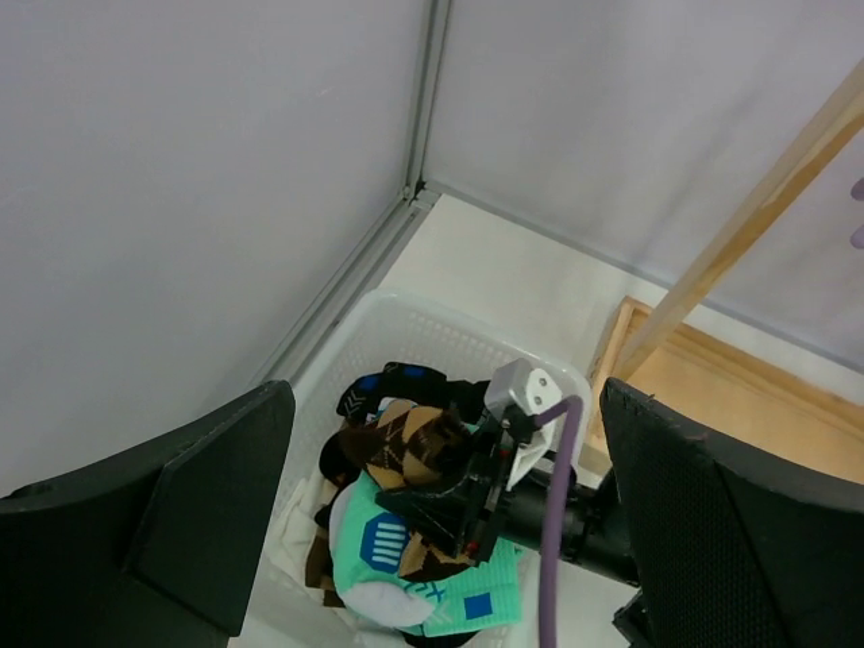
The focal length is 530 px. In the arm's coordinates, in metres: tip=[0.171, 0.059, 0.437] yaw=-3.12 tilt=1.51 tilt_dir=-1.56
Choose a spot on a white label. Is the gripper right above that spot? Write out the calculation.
White label: pixel (385, 540)
Going straight down, the gripper lands at: (371, 598)
Gap right in the image ~ 0.008 m
Gap up in the image ~ 0.042 m
Image right, in the arm's axes = (cos(yaw), sin(yaw)) = (cos(-3.12), sin(-3.12)) = (-1.000, -0.022)
Image up, in the arm's axes = (-sin(yaw), cos(yaw)) = (0.022, -1.000)
Move = gap right * image right + gap up * image up = 0.008 * (-1.000, -0.022) + 0.042 * (0.022, -1.000) = (-0.007, -0.042) m
Target = tip + move = (0.171, 0.059) + (-0.007, -0.042) = (0.164, 0.017) m
Distance to move = sqrt((-0.007)**2 + (-0.042)**2) = 0.043 m
Lined up (within 0.02 m)? 0.043 >= 0.02, so no
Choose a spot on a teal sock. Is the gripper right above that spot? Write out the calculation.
Teal sock: pixel (405, 610)
Going straight down, the gripper lands at: (371, 598)
Gap right in the image ~ 0.028 m
Gap up in the image ~ -0.007 m
Image right, in the arm's axes = (cos(yaw), sin(yaw)) = (cos(-3.12), sin(-3.12)) = (-1.000, -0.022)
Image up, in the arm's axes = (-sin(yaw), cos(yaw)) = (0.022, -1.000)
Move = gap right * image right + gap up * image up = 0.028 * (-1.000, -0.022) + (-0.007) * (0.022, -1.000) = (-0.028, 0.006) m
Target = tip + move = (0.171, 0.059) + (-0.028, 0.006) = (0.143, 0.065) m
Distance to move = sqrt((-0.028)**2 + 0.006**2) = 0.029 m
Lined up (within 0.02 m)? 0.029 >= 0.02, so no
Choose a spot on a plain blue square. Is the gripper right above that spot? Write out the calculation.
Plain blue square: pixel (475, 608)
Going straight down, the gripper lands at: (371, 598)
Gap right in the image ~ 0.082 m
Gap up in the image ~ -0.005 m
Image right, in the arm's axes = (cos(yaw), sin(yaw)) = (cos(-3.12), sin(-3.12)) = (-1.000, -0.022)
Image up, in the arm's axes = (-sin(yaw), cos(yaw)) = (0.022, -1.000)
Move = gap right * image right + gap up * image up = 0.082 * (-1.000, -0.022) + (-0.005) * (0.022, -1.000) = (-0.082, 0.003) m
Target = tip + move = (0.171, 0.059) + (-0.082, 0.003) = (0.089, 0.062) m
Distance to move = sqrt((-0.082)**2 + 0.003**2) = 0.082 m
Lined up (within 0.02 m)? 0.082 >= 0.02, so no
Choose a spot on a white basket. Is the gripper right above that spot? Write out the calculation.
White basket: pixel (405, 317)
Going straight down, the gripper lands at: (371, 598)
Gap right in the image ~ 0.014 m
Gap up in the image ~ 0.286 m
Image right, in the arm's axes = (cos(yaw), sin(yaw)) = (cos(-3.12), sin(-3.12)) = (-1.000, -0.022)
Image up, in the arm's axes = (-sin(yaw), cos(yaw)) = (0.022, -1.000)
Move = gap right * image right + gap up * image up = 0.014 * (-1.000, -0.022) + 0.286 * (0.022, -1.000) = (-0.008, -0.286) m
Target = tip + move = (0.171, 0.059) + (-0.008, -0.286) = (0.163, -0.227) m
Distance to move = sqrt((-0.008)**2 + (-0.286)**2) = 0.286 m
Lined up (within 0.02 m)? 0.286 >= 0.02, so no
